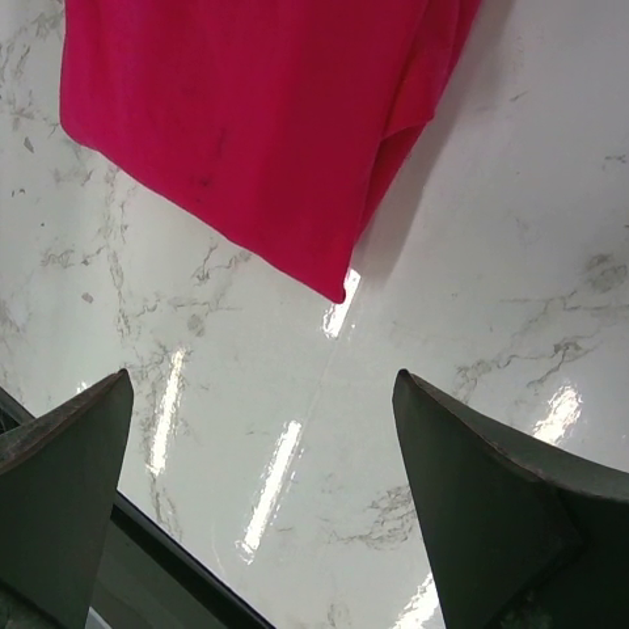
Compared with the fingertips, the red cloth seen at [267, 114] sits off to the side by 0.003 meters right.
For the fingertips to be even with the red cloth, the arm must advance 0.091 meters.
